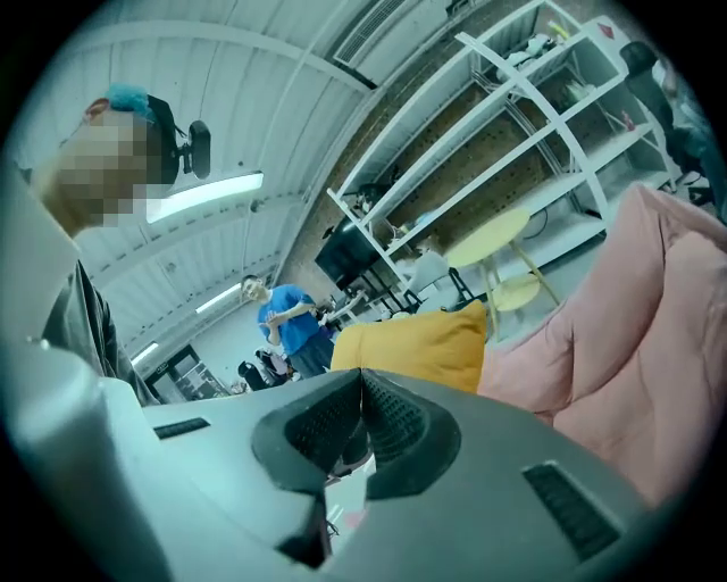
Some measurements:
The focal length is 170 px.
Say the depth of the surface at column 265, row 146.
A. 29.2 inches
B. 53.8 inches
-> B
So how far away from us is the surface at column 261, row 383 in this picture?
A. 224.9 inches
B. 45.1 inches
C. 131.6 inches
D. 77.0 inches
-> D
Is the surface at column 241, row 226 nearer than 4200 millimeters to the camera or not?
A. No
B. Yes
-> B
